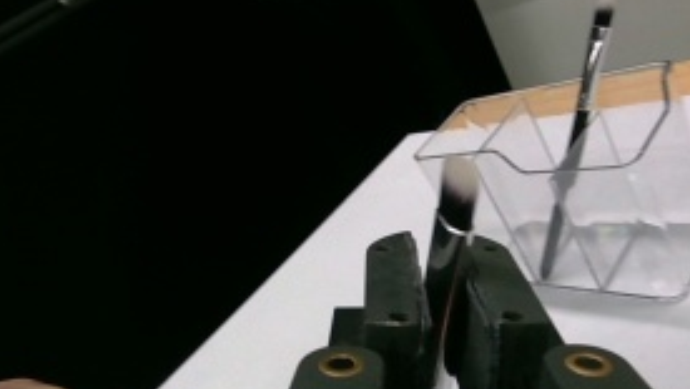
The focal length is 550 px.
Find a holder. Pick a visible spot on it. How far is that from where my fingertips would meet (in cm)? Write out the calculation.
Where the fingertips would meet: pixel (431, 277), depth ≈ 11.2 cm
Holder: pixel (638, 234), depth ≈ 25.4 cm
Forward = object depth - fingertip depth = 25.4 - 11.2 = 14.2 cm
Right of the fingertips ≈ 10.8 cm
Down from the fingertips ≈ -1.1 cm
Distance = √(forward² + right² + down²) = √(14.2² + 10.8² + (-1.1)²) = 17.9 cm
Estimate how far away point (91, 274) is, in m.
1.009
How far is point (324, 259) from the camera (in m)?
0.513
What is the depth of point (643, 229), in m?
0.250
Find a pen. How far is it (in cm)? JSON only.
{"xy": [605, 6], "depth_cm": 25.7}
